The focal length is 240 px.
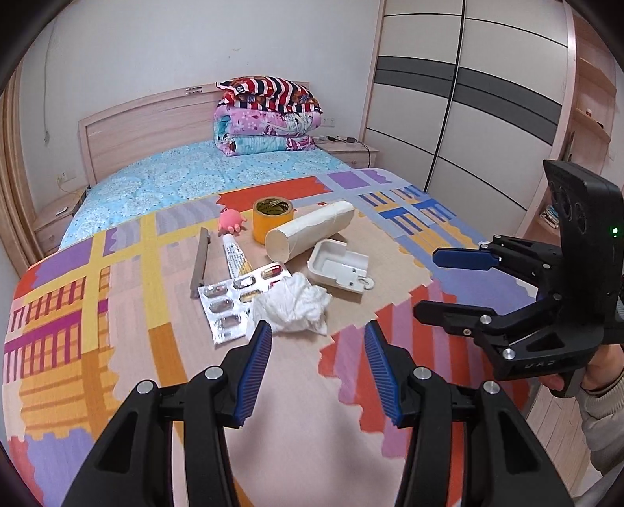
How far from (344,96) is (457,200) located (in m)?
1.333

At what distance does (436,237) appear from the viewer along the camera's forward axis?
13.26 inches

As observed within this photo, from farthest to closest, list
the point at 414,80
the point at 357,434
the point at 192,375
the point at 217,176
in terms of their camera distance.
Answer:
the point at 414,80, the point at 217,176, the point at 192,375, the point at 357,434

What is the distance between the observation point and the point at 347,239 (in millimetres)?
304

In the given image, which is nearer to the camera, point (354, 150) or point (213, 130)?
point (213, 130)

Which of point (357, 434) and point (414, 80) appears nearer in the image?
point (357, 434)

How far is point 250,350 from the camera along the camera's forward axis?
0.091 meters

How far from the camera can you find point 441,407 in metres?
0.051

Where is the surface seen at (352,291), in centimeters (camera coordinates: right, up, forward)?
(4.0, -3.7, 23.3)

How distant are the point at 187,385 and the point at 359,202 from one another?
36.3 cm

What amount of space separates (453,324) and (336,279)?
0.404 feet

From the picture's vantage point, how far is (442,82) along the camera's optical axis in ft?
4.234

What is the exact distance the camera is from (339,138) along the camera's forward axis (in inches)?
80.94

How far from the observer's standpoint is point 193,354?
0.558ft

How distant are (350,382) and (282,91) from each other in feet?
5.185

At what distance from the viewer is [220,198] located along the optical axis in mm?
349

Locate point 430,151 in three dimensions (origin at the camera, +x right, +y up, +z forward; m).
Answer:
(0.928, 0.827, 1.639)
